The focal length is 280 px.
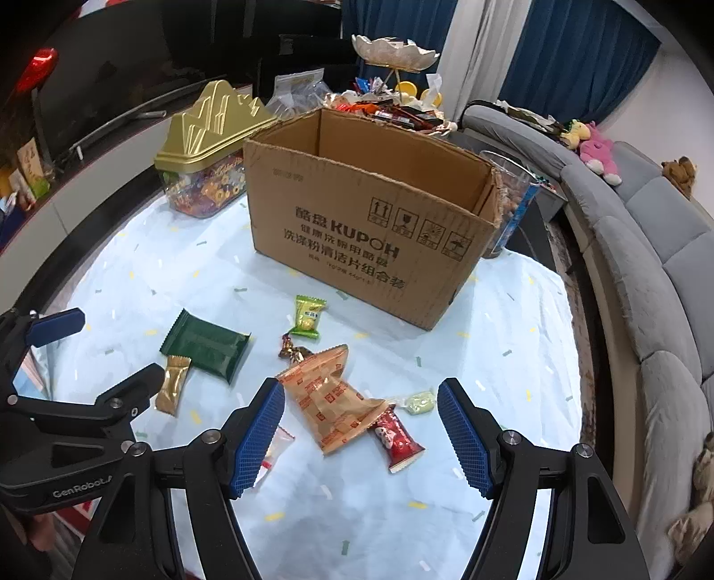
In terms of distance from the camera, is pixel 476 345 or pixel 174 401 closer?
pixel 174 401

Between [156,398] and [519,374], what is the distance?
38.2 centimetres

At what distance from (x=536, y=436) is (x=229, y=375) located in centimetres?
31.8

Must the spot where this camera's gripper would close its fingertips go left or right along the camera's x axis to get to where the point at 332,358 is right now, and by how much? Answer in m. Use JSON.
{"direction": "left", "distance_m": 0.024}

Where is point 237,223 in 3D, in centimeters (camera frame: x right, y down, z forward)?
(-17.5, -11.8, 34.8)

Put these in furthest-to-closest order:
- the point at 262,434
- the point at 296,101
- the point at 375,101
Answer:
the point at 375,101
the point at 296,101
the point at 262,434

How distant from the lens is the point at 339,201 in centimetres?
21.1

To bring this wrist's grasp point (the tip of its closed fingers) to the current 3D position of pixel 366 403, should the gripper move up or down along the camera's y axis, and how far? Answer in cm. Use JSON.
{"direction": "down", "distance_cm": 3.9}

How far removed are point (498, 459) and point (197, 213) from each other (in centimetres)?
43.5

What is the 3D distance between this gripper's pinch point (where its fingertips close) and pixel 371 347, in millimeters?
140

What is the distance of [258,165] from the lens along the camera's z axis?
0.702 feet

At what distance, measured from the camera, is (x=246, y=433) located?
77 millimetres

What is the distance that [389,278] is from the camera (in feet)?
0.833

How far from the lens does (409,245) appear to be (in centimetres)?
21.5

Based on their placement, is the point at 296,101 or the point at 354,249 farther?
the point at 296,101

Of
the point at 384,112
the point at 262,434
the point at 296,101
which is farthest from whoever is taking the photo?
the point at 296,101

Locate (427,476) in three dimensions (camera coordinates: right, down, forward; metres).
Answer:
(0.058, 0.147, 0.202)

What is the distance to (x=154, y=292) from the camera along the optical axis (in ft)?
0.861

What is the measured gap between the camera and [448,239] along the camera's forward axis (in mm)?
194

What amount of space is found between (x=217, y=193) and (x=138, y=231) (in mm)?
149

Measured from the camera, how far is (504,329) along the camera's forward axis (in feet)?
1.013

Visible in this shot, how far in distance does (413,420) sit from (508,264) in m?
0.289

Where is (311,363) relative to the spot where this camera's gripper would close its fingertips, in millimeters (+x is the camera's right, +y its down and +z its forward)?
(-41, 9, 89)

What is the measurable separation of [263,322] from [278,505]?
17.5cm

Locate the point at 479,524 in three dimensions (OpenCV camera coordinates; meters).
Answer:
(0.107, 0.197, 0.174)

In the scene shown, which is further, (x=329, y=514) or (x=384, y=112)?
(x=384, y=112)

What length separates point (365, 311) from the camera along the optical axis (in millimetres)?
294
